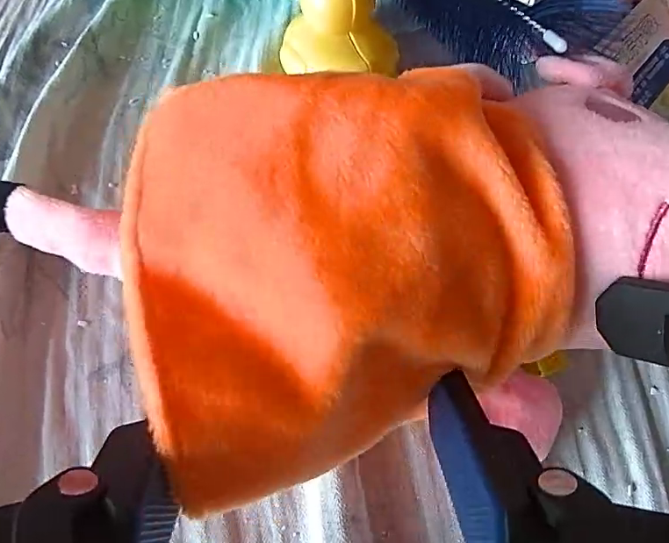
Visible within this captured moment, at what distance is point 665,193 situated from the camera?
0.106 meters

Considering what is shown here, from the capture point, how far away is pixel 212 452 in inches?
3.47

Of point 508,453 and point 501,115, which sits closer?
point 508,453

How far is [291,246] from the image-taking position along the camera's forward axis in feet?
0.318

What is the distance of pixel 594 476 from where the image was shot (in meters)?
0.164

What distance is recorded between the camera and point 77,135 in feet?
0.694

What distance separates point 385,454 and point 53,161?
0.174m

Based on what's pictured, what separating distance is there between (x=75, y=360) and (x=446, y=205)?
0.137 metres

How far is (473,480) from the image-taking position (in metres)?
0.085

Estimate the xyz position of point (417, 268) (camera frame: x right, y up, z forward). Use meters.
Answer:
(0.015, 0.000, 0.098)

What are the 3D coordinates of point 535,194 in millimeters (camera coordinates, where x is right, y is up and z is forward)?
(43, 16, 108)

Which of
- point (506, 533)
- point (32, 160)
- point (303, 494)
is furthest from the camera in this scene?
point (32, 160)

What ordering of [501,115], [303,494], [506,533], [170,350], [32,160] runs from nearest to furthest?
[506,533], [170,350], [501,115], [303,494], [32,160]

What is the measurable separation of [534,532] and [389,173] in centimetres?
6.8

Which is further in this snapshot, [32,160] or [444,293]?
[32,160]

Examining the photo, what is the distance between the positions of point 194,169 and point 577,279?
85mm

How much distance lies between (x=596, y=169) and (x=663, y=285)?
1.20 inches

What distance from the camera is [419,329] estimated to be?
0.098 meters

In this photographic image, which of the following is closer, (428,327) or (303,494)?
(428,327)

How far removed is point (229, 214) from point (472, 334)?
0.053m

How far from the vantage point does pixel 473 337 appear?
105mm

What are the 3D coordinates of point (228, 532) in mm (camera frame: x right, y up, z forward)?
(-32, -81, 151)

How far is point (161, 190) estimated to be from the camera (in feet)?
0.339
